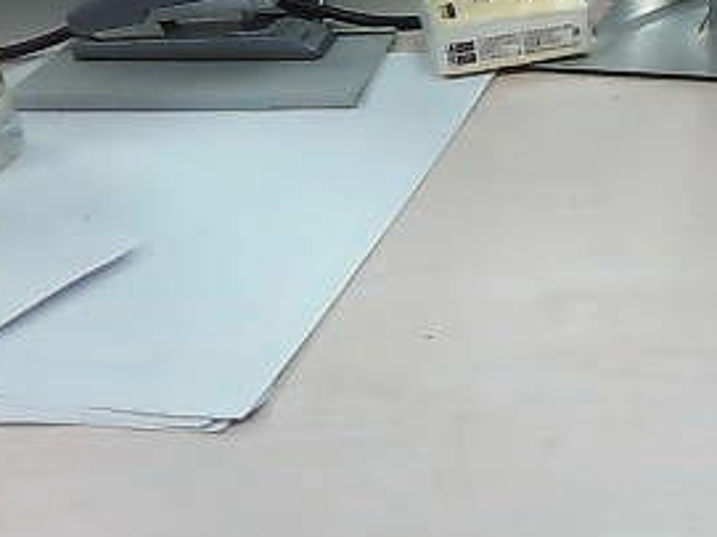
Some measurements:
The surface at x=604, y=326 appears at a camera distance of 0.395 m.
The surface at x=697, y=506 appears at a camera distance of 0.319 m.
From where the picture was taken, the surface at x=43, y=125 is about 0.603 m away.
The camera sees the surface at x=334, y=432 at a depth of 0.369 m.
